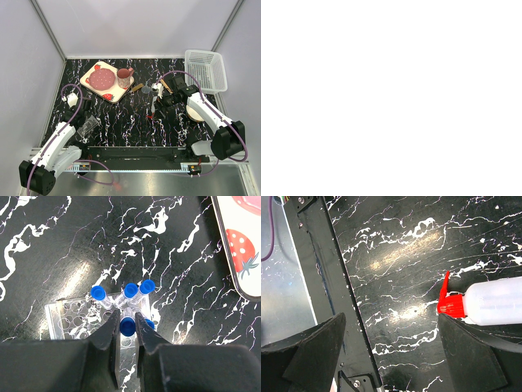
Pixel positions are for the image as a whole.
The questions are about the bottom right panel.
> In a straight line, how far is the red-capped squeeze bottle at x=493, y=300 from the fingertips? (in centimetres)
Approximately 13.6 centimetres
